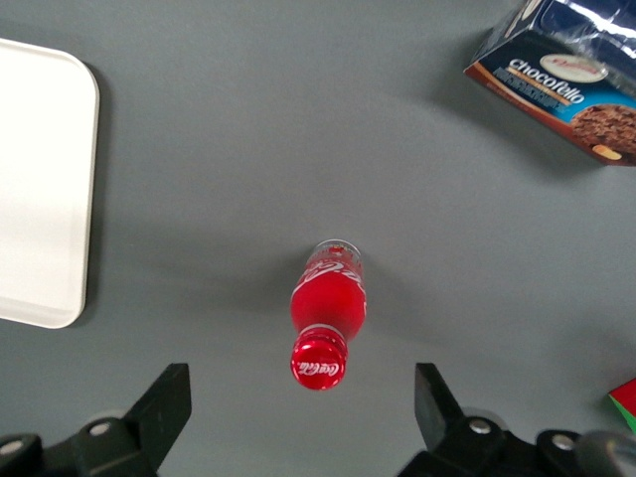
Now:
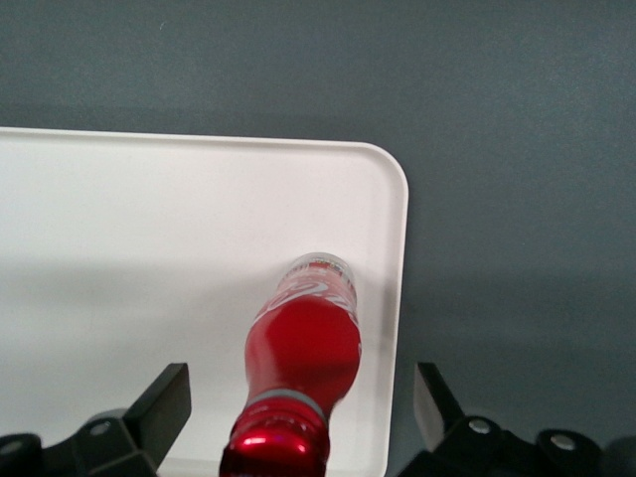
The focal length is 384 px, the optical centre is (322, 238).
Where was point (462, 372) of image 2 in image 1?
[144, 250]
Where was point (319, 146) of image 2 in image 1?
[38, 55]
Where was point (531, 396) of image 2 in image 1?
[194, 277]
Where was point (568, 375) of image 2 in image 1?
[222, 264]
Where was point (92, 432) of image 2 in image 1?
on the gripper
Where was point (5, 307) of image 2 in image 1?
out of view
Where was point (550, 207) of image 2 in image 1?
[211, 130]
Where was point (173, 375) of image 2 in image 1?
on the gripper
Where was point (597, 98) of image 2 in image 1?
[250, 49]
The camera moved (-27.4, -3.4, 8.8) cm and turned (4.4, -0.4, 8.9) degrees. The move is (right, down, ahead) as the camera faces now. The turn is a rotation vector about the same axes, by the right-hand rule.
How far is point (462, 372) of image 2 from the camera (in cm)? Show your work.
Same point in image 1: (144, 250)
Lens distortion: small
Without the rotation = (144, 250) rotated by (-4.4, 0.4, -8.9) degrees = (152, 307)
Disparity in x = 152 - 462 = -310 px
Pixels from centre = 152 - 322 = -170 px
Depth = (focal length × move right - pixels from centre × move ahead) / disparity = (384 × (-27.4) - (-170) × 8.8) / (-310) = (-10521.6 - (-1496)) / (-310) = -9025.6 / (-310) = 29.1 cm
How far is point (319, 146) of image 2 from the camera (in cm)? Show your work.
Same point in image 1: (38, 55)
Lens distortion: small
Without the rotation = (38, 55) rotated by (-4.4, 0.4, -8.9) degrees = (28, 134)
Disparity in x = 28 - 319 = -291 px
Pixels from centre = 28 - 322 = -294 px
Depth = (focal length × move right - pixels from centre × move ahead) / disparity = (384 × (-27.4) - (-294) × 8.8) / (-291) = (-10521.6 - (-2587.2)) / (-291) = -7934.4 / (-291) = 27.3 cm
